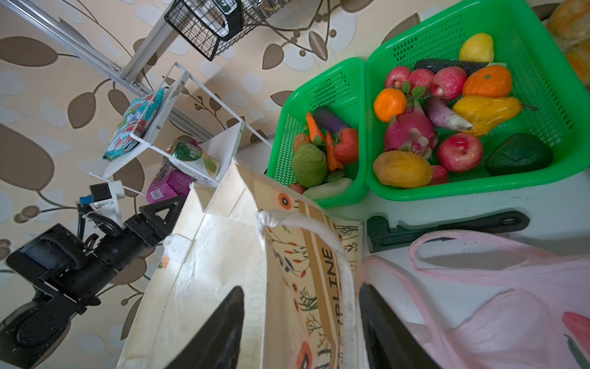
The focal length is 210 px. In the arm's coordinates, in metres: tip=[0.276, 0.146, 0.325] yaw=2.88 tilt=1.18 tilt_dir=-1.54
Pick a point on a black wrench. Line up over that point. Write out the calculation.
Black wrench: at (447, 228)
Where the gripper would land: (421, 324)
Offset right in the image ≈ 0.077 m
Offset up in the image ≈ 0.117 m
Image right, in the arm's axes = (cos(yaw), sin(yaw)) = (cos(2.88), sin(2.88)) = (-0.966, 0.259)
Image up, in the arm's axes = (-sin(yaw), cos(yaw)) = (-0.259, -0.966)
Move = offset right × image right + offset up × image up = 0.077 × (-0.966, 0.259) + 0.117 × (-0.259, -0.966) = (-0.105, -0.093) m
Goal = tip + move = (0.276, 0.146) + (-0.105, -0.093) = (0.171, 0.053) m
Distance to move = √((-0.105)² + (-0.093)²) = 0.140 m
Lined up already (within 0.02 m)? 0.140 ≥ 0.02, so no
